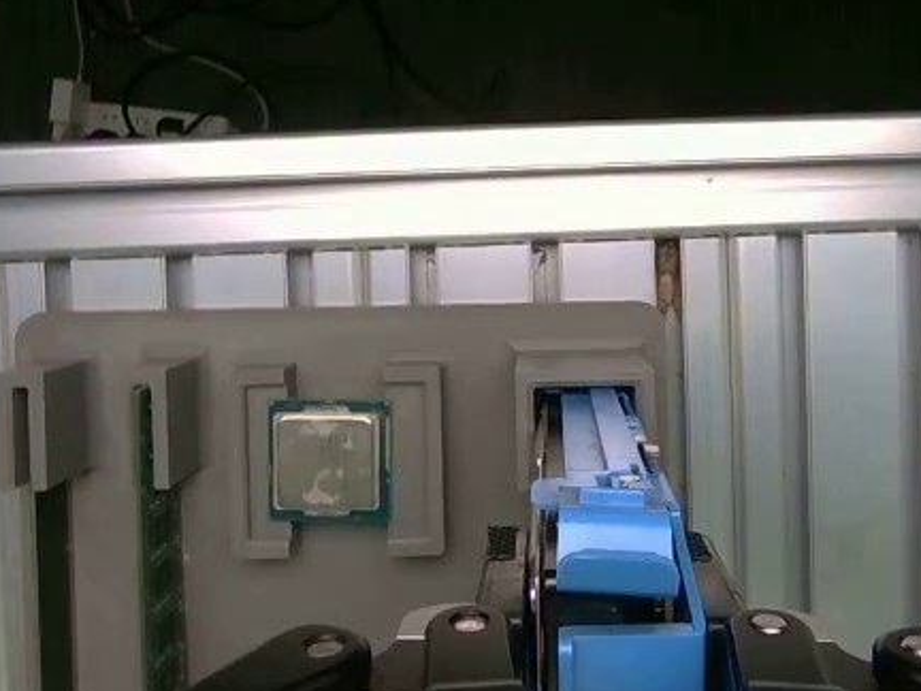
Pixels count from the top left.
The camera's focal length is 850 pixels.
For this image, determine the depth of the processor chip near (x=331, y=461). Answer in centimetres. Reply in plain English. The processor chip near (x=331, y=461) sits 25.4 cm from the camera.
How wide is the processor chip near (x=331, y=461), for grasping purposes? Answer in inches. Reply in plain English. To grasp the processor chip near (x=331, y=461), the gripper must open about 1.4 in.
